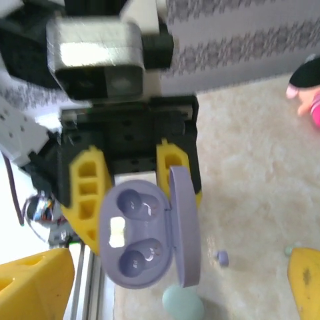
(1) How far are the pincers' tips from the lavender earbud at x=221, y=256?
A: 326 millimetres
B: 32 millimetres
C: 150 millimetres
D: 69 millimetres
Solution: A
